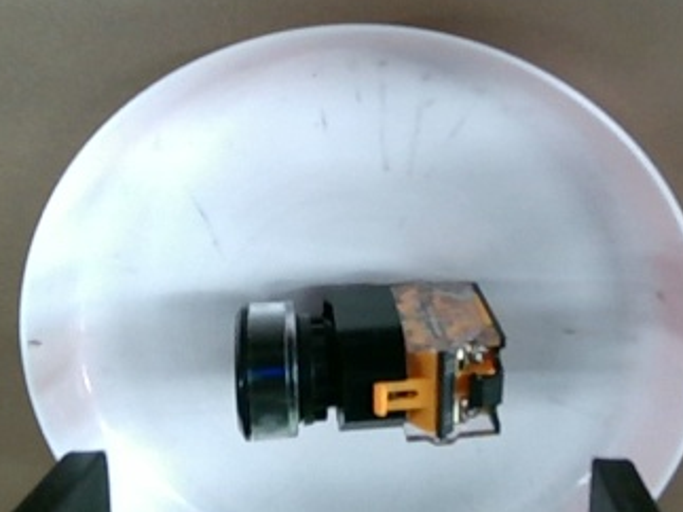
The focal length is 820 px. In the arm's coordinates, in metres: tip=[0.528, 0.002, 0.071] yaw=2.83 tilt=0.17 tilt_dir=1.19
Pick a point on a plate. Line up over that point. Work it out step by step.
Plate: pixel (347, 153)
Where the gripper would land: (367, 377)
Error right in the image ≈ -0.006 m
Error up in the image ≈ 0.047 m
Image right, in the arm's axes = (cos(yaw), sin(yaw)) = (cos(2.83), sin(2.83)) = (-0.952, 0.307)
Image up, in the arm's axes = (-sin(yaw), cos(yaw)) = (-0.307, -0.952)
Move = error right · image right + error up · image up = -0.006 · (-0.952, 0.307) + 0.047 · (-0.307, -0.952) = (-0.009, -0.047) m
Target = tip + move = (0.528, 0.002) + (-0.009, -0.047) = (0.519, -0.045) m
Length of the move = √((-0.009)² + (-0.047)²) = 0.048 m
Lined up before the move (within 0.02 m)? 0.048 ≥ 0.02, so no
